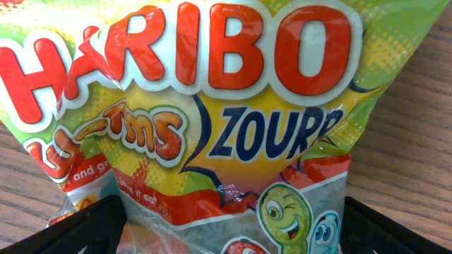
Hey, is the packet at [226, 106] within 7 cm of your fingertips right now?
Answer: yes
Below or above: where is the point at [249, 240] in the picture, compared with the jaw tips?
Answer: below
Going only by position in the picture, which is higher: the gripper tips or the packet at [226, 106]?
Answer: the packet at [226, 106]
